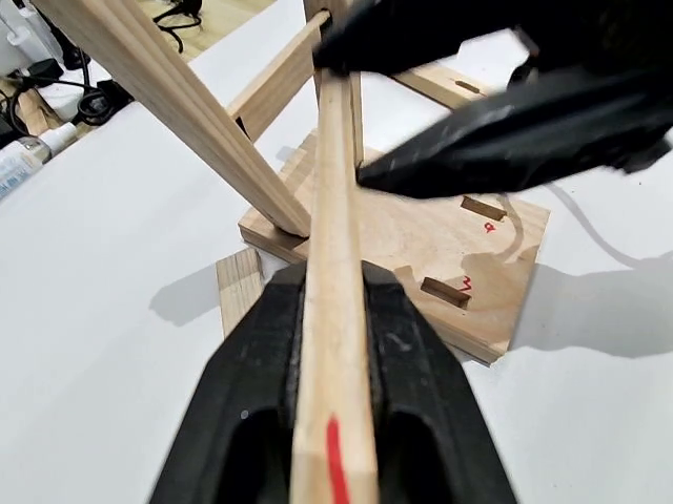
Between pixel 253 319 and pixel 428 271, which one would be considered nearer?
pixel 253 319

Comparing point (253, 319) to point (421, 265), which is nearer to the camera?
point (253, 319)

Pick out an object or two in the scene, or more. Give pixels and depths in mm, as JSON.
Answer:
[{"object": "seat board", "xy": [413, 245], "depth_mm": 268}, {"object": "crossbar", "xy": [337, 210], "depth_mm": 80}]

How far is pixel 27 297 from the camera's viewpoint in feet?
0.96

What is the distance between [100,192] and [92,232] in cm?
5.2

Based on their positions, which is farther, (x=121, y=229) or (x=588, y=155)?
(x=121, y=229)

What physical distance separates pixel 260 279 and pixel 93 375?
15.2cm

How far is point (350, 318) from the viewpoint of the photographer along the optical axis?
62 millimetres

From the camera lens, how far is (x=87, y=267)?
0.995 feet

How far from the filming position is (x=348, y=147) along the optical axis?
94 mm

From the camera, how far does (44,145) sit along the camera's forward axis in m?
0.37

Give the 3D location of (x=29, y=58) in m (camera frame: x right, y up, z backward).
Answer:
(-0.399, 0.265, -0.404)

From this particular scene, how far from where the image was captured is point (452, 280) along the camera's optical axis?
251 mm

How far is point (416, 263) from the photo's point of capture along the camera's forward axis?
10.27 inches

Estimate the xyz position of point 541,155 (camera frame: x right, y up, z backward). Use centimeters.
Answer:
(5.2, 2.6, -8.1)

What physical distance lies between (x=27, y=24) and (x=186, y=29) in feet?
0.69

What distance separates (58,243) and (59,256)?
0.02m

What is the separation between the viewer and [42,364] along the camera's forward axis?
0.26 m
